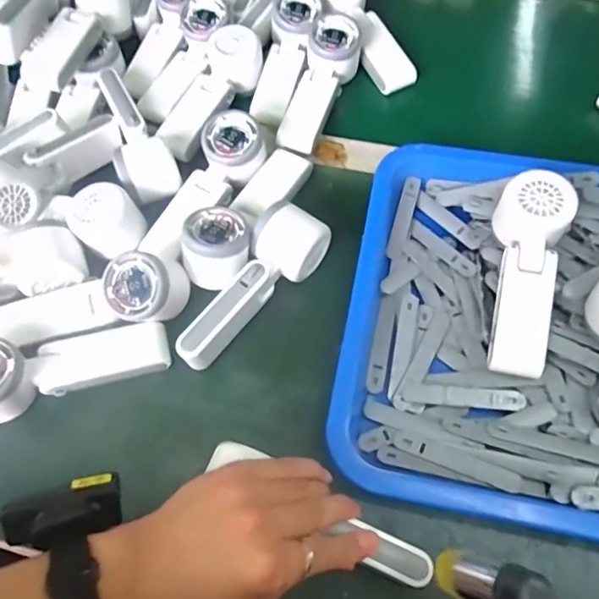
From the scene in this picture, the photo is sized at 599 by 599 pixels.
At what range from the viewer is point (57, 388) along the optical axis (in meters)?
0.429

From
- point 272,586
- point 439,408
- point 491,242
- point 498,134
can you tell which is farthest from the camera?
point 498,134

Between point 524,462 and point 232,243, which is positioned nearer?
point 524,462

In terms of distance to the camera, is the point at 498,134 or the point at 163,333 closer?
the point at 163,333

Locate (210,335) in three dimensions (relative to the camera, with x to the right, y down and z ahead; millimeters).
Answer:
(-72, 29, 427)

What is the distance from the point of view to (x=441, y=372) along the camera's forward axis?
43.6 centimetres

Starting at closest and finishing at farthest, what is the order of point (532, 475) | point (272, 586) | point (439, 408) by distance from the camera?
point (272, 586) → point (532, 475) → point (439, 408)

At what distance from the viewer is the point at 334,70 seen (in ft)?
1.899

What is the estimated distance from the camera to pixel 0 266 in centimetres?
47.0

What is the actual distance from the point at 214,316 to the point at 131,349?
79 mm

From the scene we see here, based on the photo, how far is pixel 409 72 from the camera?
0.596 metres

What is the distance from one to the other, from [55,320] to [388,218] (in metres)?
0.317

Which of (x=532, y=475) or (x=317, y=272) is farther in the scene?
(x=317, y=272)

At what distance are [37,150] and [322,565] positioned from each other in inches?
17.05

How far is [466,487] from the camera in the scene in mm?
383

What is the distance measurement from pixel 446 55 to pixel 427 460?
872mm

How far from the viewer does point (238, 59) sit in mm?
575

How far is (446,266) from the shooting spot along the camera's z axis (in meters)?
0.476

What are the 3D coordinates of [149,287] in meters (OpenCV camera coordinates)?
(-0.123, -0.010, 0.431)

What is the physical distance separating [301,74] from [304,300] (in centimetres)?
27.3

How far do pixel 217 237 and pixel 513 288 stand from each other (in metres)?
0.248

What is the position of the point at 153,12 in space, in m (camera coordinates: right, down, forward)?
(-0.174, -0.342, 0.627)

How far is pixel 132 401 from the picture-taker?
0.461 metres
